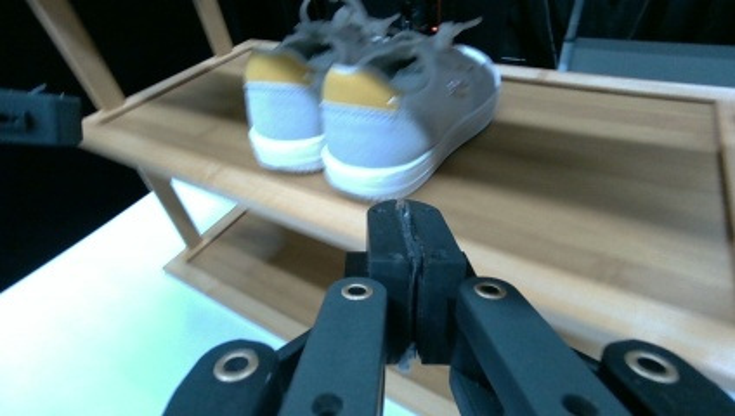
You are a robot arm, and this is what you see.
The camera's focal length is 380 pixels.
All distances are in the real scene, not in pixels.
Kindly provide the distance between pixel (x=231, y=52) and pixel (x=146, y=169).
About 8.1 inches
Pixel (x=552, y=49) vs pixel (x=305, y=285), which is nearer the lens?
Pixel (x=305, y=285)
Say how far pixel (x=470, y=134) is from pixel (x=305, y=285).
About 9.5 inches
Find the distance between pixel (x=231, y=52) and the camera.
About 16.3 inches
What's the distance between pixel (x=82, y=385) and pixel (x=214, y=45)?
About 14.0 inches
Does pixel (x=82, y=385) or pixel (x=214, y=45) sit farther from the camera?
Pixel (x=214, y=45)
